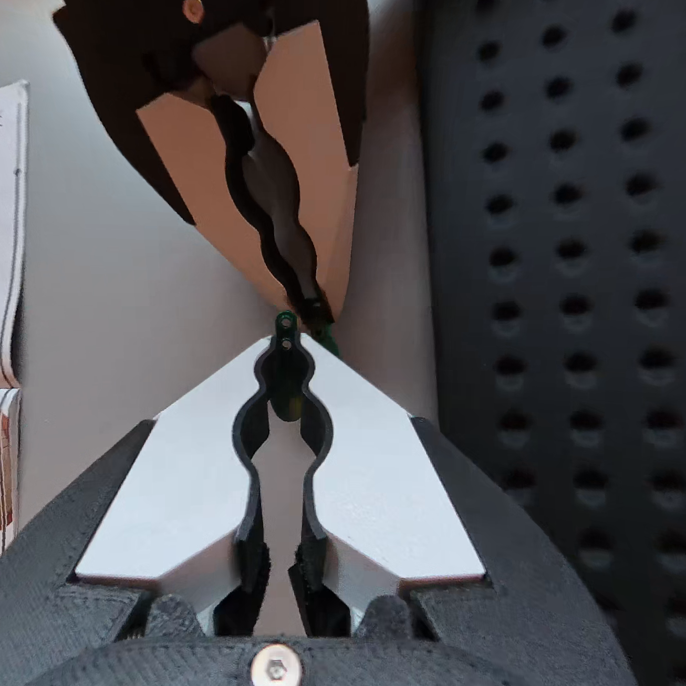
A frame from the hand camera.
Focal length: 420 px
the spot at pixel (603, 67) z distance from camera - 7.3in
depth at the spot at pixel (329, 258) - 6.5in
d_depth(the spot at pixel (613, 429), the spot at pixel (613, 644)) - 4.2in
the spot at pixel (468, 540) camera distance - 2.8in
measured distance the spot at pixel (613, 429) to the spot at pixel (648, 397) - 0.6in
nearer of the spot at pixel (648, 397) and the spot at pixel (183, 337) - the spot at pixel (648, 397)
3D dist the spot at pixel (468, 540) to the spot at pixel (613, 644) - 0.8in
